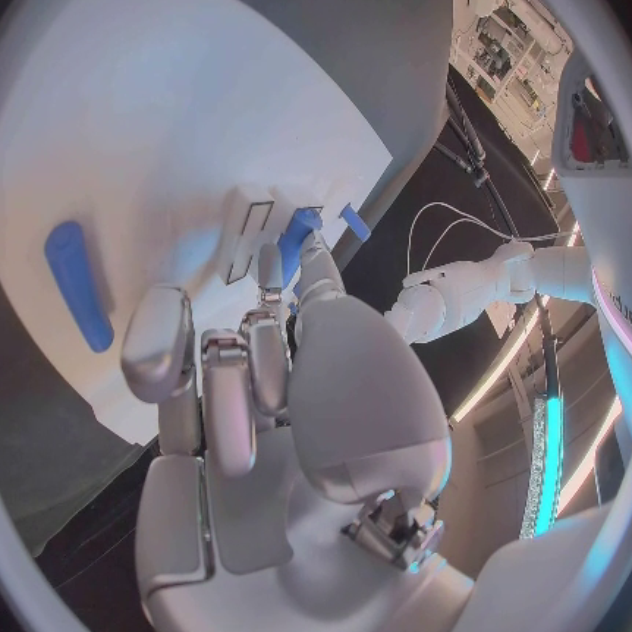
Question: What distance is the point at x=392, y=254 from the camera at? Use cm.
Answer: Close to 72.3cm.

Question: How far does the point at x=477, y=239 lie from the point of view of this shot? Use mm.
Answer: Estimated at 581mm.

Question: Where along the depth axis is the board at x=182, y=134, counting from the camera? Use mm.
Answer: The board at x=182, y=134 sits about 48mm away.

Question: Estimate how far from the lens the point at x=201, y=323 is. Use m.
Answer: The camera is 0.145m from the point at x=201, y=323.

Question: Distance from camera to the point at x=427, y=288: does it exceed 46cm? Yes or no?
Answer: no

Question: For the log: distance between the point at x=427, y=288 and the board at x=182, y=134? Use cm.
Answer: The distance is about 36.1cm.

